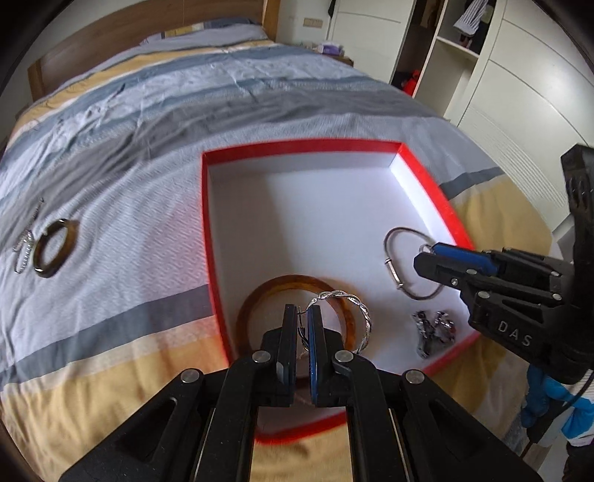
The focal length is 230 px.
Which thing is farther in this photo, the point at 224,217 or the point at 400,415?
the point at 224,217

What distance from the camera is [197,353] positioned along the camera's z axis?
0.402ft

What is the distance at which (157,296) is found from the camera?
137mm

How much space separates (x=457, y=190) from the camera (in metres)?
0.239

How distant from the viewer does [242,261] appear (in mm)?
162

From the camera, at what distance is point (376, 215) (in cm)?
20.3

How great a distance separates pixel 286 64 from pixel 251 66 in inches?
4.50

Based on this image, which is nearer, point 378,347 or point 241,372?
point 241,372

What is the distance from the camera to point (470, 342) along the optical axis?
0.397 feet

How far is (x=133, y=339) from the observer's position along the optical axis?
0.381 feet

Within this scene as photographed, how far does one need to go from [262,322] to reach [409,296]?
0.380ft

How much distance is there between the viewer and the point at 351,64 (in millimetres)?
1221

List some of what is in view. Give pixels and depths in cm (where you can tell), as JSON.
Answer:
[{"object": "red box", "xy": [297, 147], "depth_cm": 18.7}, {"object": "dark bangle", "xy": [55, 248]}, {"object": "striped bedspread", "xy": [111, 333]}, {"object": "twisted silver bracelet", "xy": [362, 315]}]

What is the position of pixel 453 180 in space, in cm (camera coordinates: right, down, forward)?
(20.3, -9.7, 24.9)

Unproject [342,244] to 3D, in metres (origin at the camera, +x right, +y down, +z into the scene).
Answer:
(0.033, -0.007, 0.182)

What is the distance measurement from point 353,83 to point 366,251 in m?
0.515

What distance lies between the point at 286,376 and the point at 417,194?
0.217m

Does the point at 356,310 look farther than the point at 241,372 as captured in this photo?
Yes
